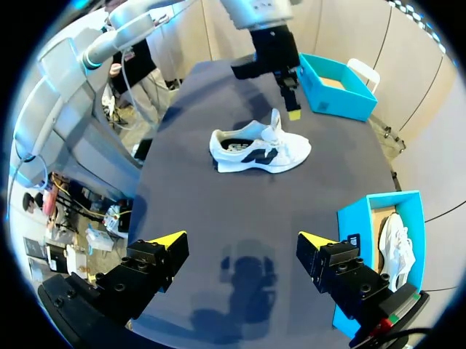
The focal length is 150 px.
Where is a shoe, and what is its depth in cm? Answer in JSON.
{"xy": [259, 145], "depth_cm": 36.8}
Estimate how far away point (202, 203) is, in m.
0.41
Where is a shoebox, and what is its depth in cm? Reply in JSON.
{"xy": [336, 91], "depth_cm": 42.6}
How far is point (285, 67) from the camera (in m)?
0.19
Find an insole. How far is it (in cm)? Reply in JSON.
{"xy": [234, 145], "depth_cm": 42.6}
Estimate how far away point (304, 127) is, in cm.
50.9
